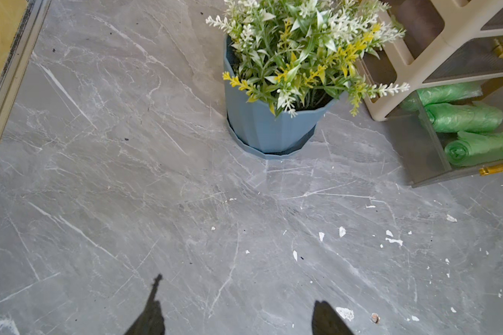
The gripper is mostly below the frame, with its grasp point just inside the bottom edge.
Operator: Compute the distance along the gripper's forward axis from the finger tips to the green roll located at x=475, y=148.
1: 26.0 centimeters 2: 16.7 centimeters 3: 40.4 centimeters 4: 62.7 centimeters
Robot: 1
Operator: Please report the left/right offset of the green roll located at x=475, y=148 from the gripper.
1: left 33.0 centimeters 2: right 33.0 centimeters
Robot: 2
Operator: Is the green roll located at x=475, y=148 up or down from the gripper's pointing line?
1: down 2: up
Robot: 1
